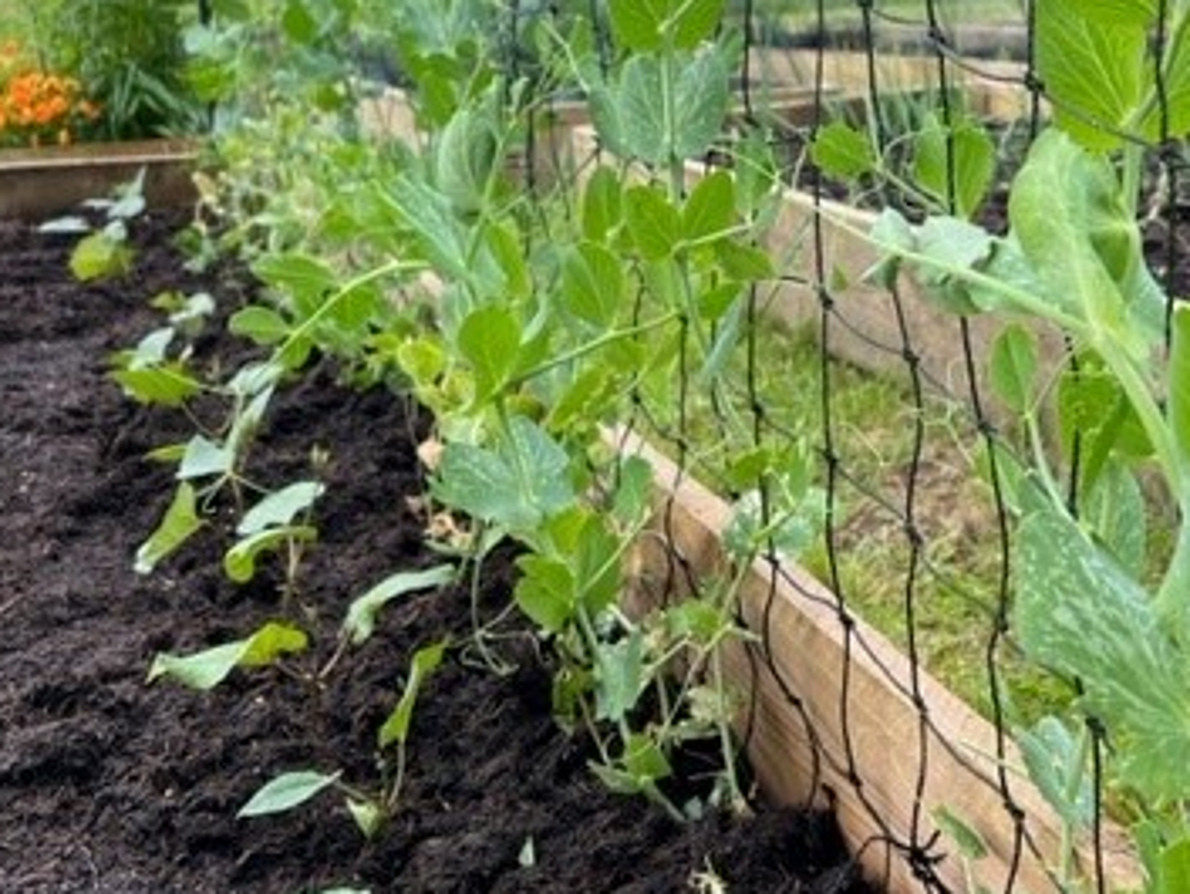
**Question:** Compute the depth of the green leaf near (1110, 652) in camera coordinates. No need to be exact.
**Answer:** About 843 millimetres.

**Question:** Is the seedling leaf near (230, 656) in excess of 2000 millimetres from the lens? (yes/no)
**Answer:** No.

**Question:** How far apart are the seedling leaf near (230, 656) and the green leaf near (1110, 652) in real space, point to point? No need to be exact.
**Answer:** About 355 millimetres.

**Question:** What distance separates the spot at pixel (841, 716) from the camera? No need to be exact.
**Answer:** About 1011 millimetres.

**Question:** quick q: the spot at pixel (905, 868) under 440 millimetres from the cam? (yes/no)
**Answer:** No.

